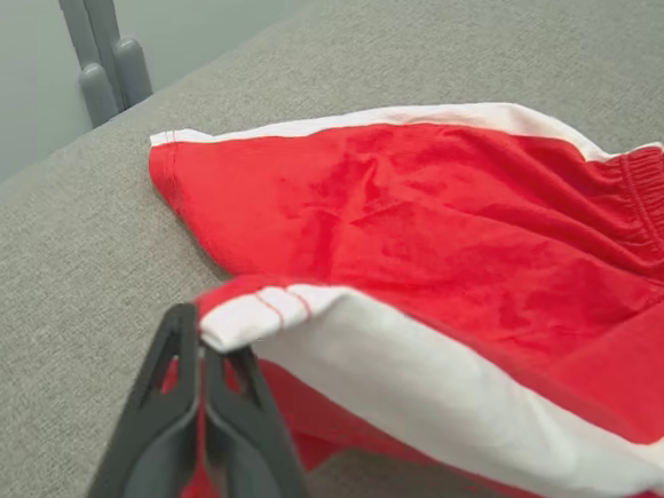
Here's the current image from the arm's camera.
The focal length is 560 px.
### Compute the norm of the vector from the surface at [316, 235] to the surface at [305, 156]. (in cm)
5.3 centimetres

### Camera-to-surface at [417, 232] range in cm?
29.1 centimetres

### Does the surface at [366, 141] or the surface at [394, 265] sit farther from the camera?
The surface at [366, 141]

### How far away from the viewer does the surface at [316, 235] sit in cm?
29.1 centimetres

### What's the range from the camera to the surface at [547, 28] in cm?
43.5 centimetres

